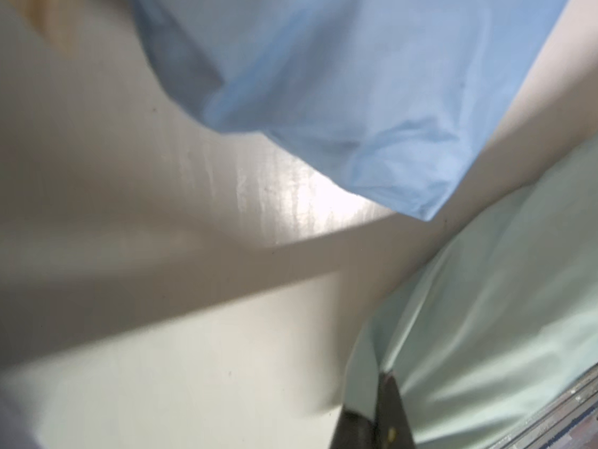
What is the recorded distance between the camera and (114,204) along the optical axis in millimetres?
89

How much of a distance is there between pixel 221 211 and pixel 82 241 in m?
0.029

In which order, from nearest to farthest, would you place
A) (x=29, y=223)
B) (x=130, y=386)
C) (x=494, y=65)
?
1. (x=494, y=65)
2. (x=29, y=223)
3. (x=130, y=386)

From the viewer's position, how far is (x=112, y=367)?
0.359ft

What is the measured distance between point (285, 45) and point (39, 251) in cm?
7.4

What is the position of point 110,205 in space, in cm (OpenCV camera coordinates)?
(-4.0, -0.5, 8.9)

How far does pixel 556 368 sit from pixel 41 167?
5.71 inches

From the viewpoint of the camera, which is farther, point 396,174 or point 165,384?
point 165,384

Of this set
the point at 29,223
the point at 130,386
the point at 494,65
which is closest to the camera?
the point at 494,65

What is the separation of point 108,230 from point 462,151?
0.080 meters

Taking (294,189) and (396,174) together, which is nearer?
(396,174)

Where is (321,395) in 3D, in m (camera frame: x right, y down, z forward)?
(0.011, 0.063, 0.149)

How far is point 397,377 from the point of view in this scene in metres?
0.110

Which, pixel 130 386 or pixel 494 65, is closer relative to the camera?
pixel 494 65

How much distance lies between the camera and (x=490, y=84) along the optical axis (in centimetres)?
5.7

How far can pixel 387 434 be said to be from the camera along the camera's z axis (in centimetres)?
7.3

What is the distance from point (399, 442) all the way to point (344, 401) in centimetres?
1.8

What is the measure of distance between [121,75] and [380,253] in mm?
88

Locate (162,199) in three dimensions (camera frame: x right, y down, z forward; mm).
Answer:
(-31, -6, 92)

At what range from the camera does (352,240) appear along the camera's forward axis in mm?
118

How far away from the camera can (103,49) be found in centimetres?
7.4

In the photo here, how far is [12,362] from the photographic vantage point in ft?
0.326

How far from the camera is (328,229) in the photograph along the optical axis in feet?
0.371
